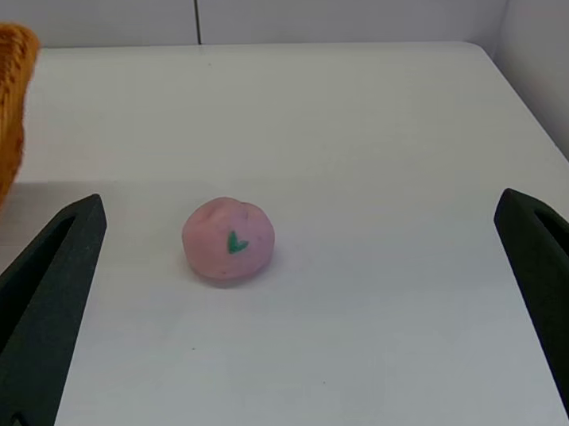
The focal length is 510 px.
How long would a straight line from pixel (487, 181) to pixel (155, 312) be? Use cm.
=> roughly 29.4cm
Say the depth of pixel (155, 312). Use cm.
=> roughly 32.4cm
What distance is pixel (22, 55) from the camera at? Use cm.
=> roughly 34.2cm
